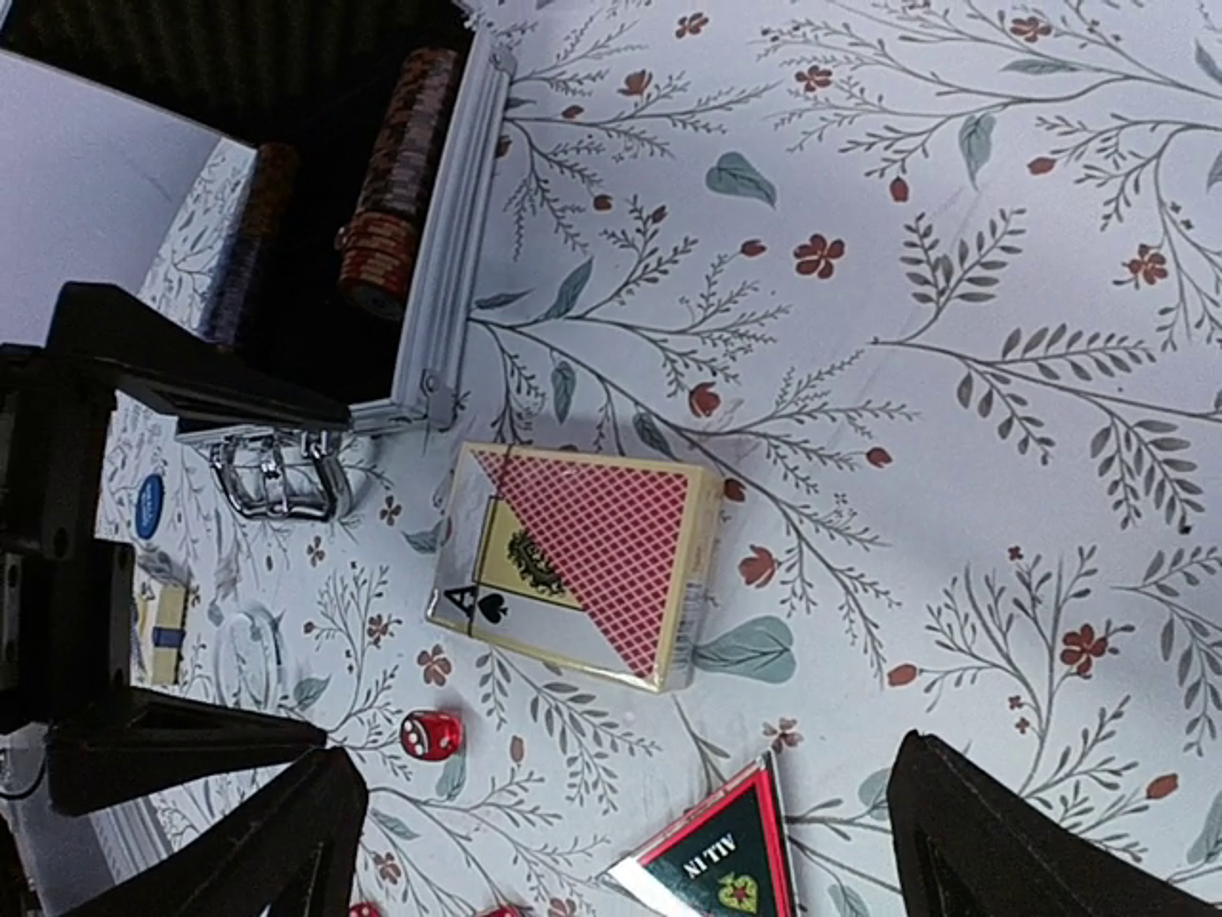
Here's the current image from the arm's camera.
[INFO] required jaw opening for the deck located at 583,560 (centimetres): 6.4
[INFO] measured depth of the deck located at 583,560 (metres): 0.190
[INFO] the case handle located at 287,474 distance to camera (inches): 11.4
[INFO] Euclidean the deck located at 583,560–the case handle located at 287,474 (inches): 7.1
